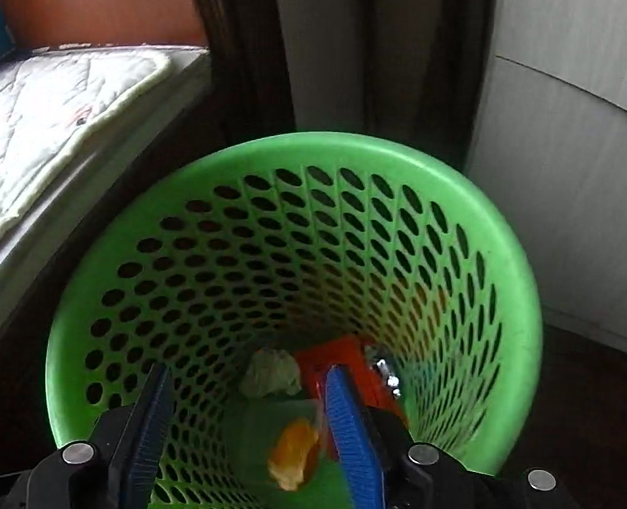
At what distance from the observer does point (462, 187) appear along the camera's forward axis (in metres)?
0.232

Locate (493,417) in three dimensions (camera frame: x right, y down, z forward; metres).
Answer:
(0.080, 0.068, 0.158)

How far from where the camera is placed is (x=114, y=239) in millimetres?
253

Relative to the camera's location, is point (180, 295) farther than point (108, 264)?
Yes

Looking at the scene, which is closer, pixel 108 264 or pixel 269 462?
pixel 108 264

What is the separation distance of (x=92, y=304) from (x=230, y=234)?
0.124m

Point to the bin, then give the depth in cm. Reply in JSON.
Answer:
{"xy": [294, 158], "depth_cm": 28.9}

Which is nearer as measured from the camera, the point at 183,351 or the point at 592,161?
the point at 183,351

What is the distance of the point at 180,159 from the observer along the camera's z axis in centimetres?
30.8

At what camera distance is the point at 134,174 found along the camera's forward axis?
10.45 inches

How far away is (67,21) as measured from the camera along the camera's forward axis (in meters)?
0.311

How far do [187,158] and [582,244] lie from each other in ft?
1.855

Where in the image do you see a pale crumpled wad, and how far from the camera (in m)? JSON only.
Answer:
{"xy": [272, 371], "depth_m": 0.386}

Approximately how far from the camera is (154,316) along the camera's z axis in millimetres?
289

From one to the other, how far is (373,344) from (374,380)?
3.9 cm

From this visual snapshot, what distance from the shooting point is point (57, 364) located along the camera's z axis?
19.1 cm

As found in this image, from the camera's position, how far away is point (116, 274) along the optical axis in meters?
0.253

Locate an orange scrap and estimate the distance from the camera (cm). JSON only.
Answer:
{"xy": [294, 454], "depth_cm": 34.0}

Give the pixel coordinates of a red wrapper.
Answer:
[341,360]

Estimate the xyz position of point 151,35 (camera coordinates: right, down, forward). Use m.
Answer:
(-0.130, -0.188, 0.297)

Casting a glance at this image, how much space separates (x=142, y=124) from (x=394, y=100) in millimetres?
478
